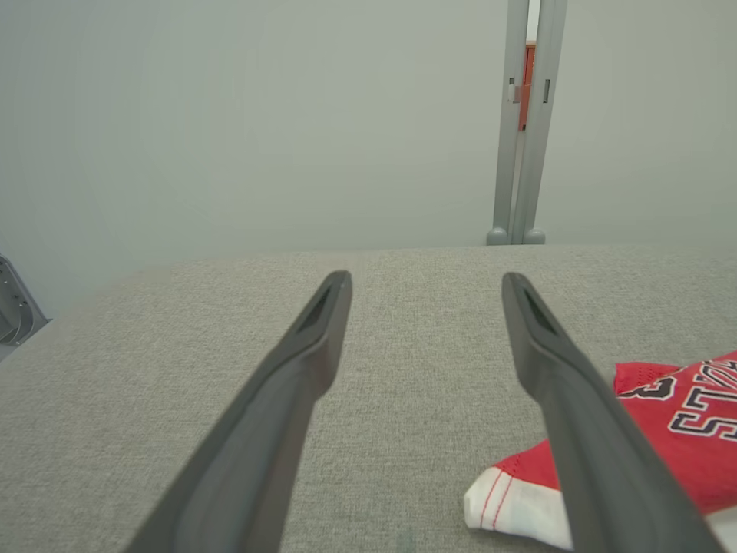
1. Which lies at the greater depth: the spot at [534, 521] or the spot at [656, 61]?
the spot at [656, 61]
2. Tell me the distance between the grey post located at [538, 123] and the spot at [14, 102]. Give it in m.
0.862 meters
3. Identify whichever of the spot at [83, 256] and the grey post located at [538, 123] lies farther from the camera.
the spot at [83, 256]
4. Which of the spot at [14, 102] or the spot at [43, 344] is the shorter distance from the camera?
the spot at [43, 344]
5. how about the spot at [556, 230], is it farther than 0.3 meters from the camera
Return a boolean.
true
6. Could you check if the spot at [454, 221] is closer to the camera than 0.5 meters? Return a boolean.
false
